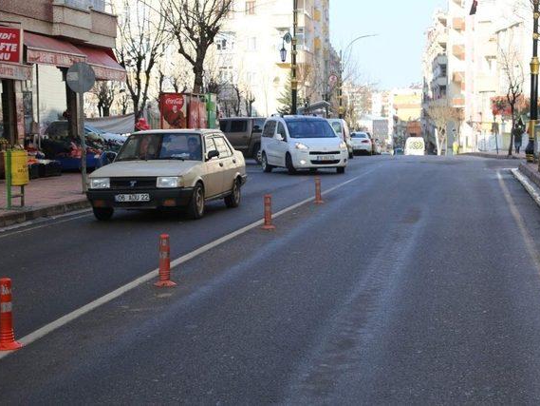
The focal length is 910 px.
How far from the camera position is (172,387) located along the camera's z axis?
532 centimetres

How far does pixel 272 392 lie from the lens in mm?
5207

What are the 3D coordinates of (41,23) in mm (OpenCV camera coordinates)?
(-6886, -5400, 27438)

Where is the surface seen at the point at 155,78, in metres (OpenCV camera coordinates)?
(-8.53, -9.23, 67.62)

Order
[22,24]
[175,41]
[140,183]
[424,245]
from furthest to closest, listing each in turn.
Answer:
[175,41] → [22,24] → [140,183] → [424,245]

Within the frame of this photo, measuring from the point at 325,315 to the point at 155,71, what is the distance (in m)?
61.4

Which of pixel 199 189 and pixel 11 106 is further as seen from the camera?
pixel 11 106

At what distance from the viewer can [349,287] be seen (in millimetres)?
8643

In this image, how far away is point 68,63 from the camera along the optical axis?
26.5 metres

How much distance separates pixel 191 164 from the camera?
15.1m

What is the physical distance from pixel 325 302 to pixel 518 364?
2.37 metres

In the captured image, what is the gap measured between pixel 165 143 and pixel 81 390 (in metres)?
10.7

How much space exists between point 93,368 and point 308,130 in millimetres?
23038

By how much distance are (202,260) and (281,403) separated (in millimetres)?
5575

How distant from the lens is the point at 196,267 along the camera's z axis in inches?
390

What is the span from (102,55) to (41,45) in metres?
5.78

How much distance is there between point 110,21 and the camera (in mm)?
32696

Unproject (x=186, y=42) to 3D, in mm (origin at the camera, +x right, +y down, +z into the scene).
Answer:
(-5450, -10467, 59413)

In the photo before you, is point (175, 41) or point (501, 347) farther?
point (175, 41)

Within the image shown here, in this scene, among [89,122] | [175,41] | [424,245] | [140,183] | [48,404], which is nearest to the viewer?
[48,404]

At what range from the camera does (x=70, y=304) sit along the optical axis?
7.93 m

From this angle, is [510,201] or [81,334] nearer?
[81,334]

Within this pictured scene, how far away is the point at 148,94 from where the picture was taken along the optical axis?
68626 millimetres
